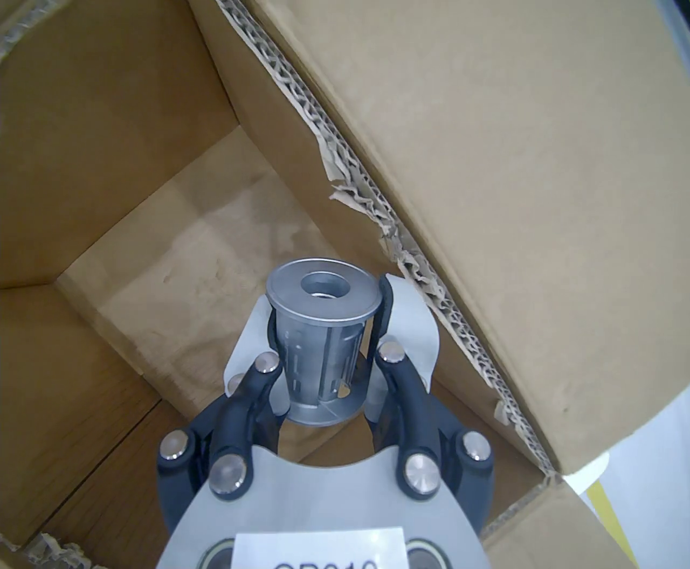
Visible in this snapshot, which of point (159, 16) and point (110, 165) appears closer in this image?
point (159, 16)

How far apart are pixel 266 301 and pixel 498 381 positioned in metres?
0.106

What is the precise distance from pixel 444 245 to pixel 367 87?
0.064 metres

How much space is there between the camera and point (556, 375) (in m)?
0.111

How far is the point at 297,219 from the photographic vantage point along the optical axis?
0.789 ft

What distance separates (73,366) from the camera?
0.610 ft

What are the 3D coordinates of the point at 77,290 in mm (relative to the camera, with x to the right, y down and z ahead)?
(-236, 12, 220)

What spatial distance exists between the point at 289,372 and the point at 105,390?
195mm

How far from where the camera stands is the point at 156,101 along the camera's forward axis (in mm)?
147

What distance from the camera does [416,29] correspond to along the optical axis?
87mm

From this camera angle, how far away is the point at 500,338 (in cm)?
10.7

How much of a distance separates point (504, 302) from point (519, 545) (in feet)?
0.414

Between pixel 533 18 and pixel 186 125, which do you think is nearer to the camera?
pixel 533 18

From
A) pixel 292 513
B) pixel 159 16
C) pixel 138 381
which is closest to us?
pixel 292 513

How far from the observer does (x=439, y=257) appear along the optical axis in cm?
10.1

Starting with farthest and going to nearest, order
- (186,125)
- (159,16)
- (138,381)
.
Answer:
1. (138,381)
2. (186,125)
3. (159,16)

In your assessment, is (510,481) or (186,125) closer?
(510,481)

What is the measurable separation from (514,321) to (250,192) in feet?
0.726

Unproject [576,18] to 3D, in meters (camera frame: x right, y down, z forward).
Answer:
(0.089, -0.098, 0.085)

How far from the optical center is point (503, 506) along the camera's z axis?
128 mm

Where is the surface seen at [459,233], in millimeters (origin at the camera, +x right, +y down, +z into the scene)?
(45, -16, 100)

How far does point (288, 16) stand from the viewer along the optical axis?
82 mm

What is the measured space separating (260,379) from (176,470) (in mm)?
29
